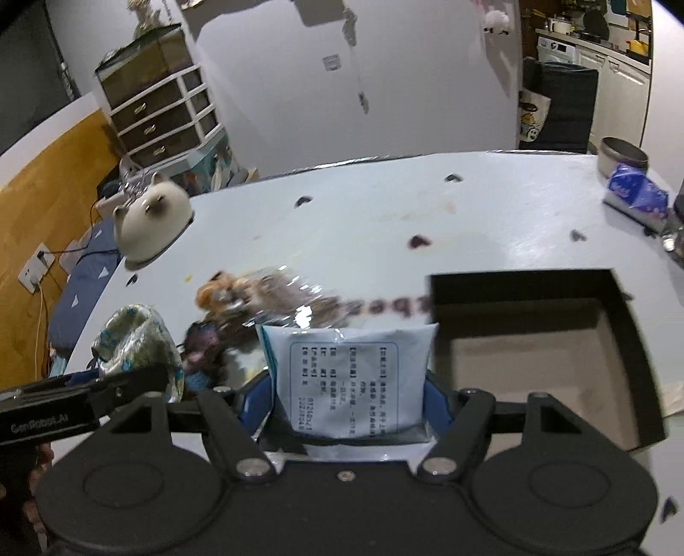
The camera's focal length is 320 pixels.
how far away is the white labelled packet seen at <346, 377> from the camera in this shot
1. 19.4 centimetres
2. 12.5 centimetres
3. 5.2 centimetres
4. 8.1 centimetres
2

For this image, determine the depth of the white cat-shaped ornament seen at <150, 218>.
1. 26.0 centimetres
2. 48.6 centimetres
3. 7.4 centimetres
4. 13.9 centimetres
2

From the camera, how far is the spot at <380, 127>?
1. 105.9 centimetres
2. 53.9 centimetres
3. 408.6 centimetres
4. 208.0 centimetres
1

The spot at <232, 89> — depth?
1. 52.1 centimetres
2. 94.4 centimetres
2

